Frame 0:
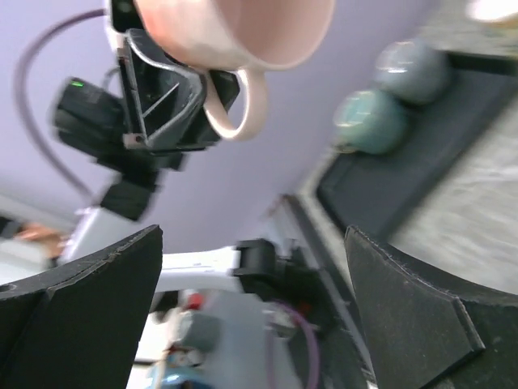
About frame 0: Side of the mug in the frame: right.
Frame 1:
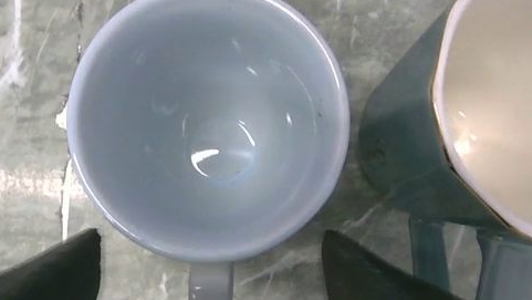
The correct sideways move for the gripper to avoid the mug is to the left.
